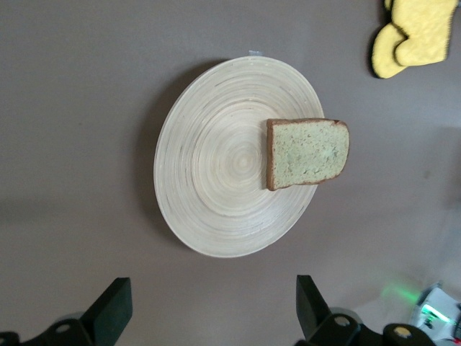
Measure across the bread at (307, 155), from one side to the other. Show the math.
Real span ≈ 10.9 cm
Edge pixels: (307, 119), (307, 184)
Apparent span = 184 − 119 = 65 px
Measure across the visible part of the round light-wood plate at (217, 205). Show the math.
Real span ≈ 29.1 cm
Edge pixels: (225, 257), (248, 57)
Apparent span = √((248 − 225)² + (257 − 57)²) = 201 px
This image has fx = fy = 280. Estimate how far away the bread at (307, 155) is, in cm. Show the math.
Distance = focal length × real span / apparent span = 280 × 10.9 / 65 = 47.0 cm
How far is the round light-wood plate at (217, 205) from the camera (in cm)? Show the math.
Distance = focal length × real span / apparent span = 280 × 29.1 / 201 = 40.5 cm
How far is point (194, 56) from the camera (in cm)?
36.3
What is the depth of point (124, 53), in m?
0.32
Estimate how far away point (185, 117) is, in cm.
34.3
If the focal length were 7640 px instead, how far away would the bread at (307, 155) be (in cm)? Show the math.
Distance = focal length × real span / apparent span = 7640 × 10.9 / 65 = 1281.2 cm
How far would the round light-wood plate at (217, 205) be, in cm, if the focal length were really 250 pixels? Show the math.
Distance = focal length × real span / apparent span = 250 × 29.1 / 201 = 36.2 cm
